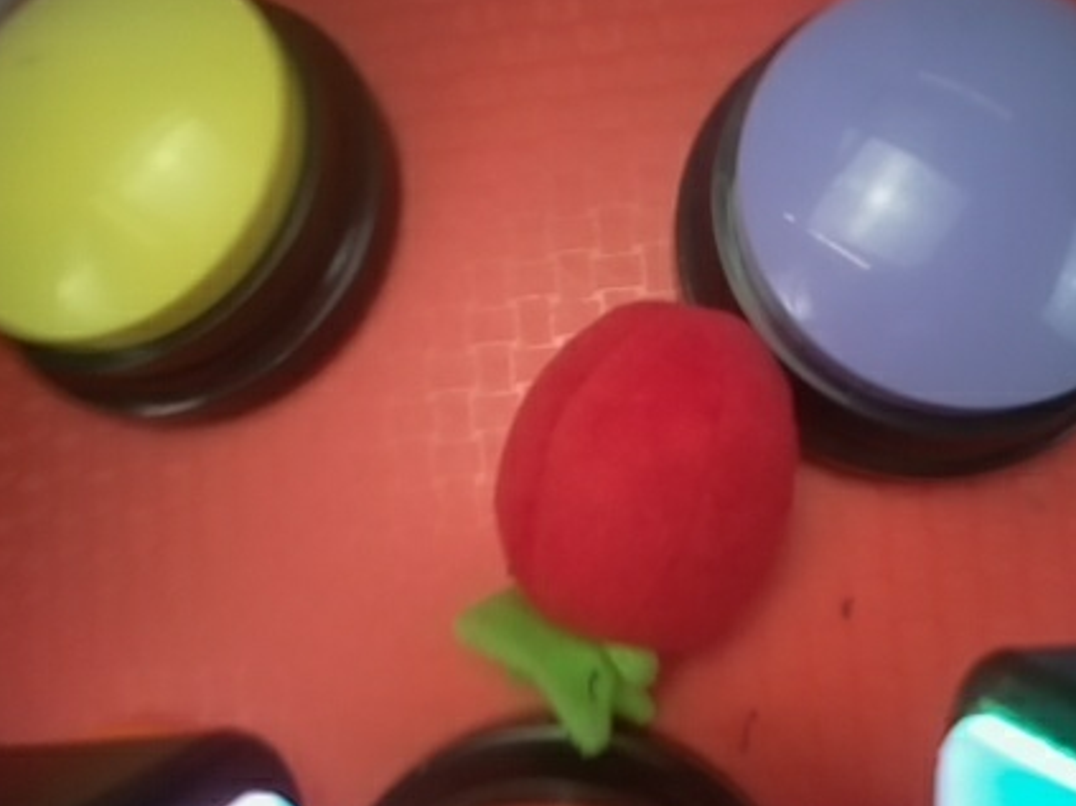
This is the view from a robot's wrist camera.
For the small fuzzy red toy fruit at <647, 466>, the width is 1.8 inches.
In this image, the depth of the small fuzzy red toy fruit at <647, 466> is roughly 4.6 inches.
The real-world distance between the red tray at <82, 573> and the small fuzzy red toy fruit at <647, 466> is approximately 4.8 inches.
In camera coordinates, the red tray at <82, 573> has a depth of 6.4 inches.
